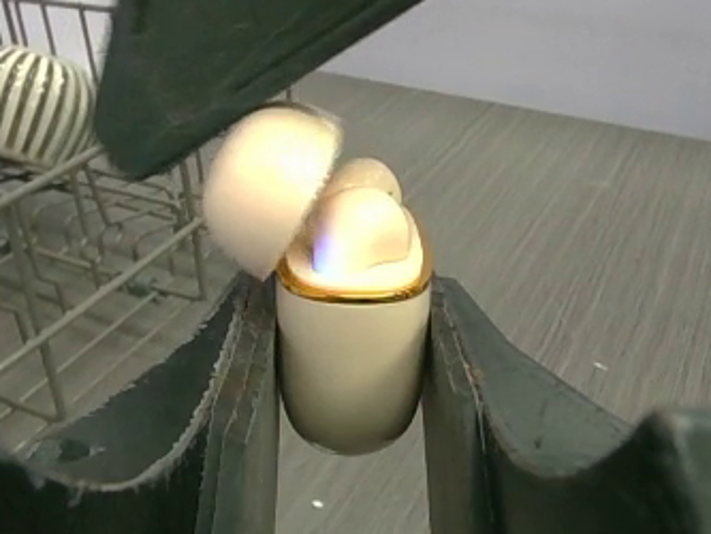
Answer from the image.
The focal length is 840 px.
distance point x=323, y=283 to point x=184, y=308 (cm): 44.5
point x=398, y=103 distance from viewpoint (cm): 83.5
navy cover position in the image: Not in frame
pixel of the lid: x=270, y=184
